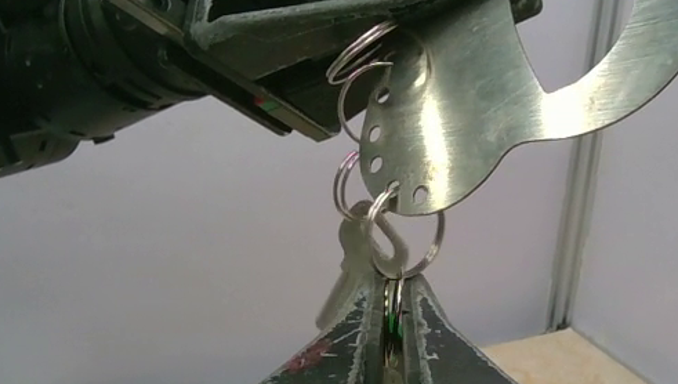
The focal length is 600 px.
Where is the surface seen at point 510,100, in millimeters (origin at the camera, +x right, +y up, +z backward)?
(35, 19, -120)

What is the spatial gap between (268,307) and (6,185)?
316mm

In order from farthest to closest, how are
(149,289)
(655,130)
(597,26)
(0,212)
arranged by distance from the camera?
1. (597,26)
2. (655,130)
3. (149,289)
4. (0,212)

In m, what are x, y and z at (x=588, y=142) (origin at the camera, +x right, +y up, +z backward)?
(0.374, 0.073, -0.855)

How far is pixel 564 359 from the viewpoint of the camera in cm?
82.1

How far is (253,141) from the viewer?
70.6 cm

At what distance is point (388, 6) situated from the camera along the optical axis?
5.56 inches

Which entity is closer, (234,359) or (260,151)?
(260,151)

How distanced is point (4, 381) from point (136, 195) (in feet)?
0.818

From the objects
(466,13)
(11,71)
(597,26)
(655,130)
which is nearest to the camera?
(466,13)

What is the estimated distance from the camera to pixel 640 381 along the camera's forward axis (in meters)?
0.767

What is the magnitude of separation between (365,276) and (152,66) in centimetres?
11.7

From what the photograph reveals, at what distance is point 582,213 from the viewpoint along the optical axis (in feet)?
2.916

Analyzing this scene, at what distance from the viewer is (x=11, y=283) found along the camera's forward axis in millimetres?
665

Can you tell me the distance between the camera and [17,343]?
2.245 ft

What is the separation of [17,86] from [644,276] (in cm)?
79.4

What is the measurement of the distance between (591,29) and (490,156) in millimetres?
806

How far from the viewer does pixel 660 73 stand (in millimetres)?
97

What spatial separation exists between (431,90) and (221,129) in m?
0.576

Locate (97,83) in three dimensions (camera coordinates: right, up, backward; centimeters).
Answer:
(-8.7, 3.9, -22.9)

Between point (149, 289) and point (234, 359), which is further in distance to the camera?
point (234, 359)

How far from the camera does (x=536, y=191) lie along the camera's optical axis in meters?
0.871

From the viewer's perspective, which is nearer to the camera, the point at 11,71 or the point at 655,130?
the point at 11,71
